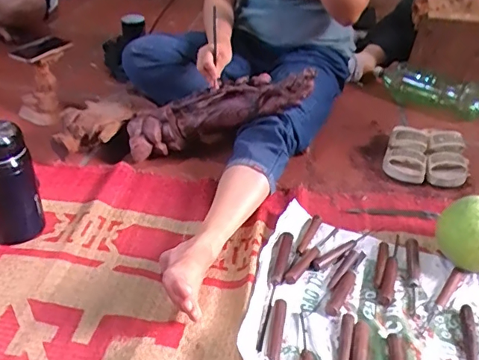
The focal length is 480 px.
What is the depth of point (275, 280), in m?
0.797
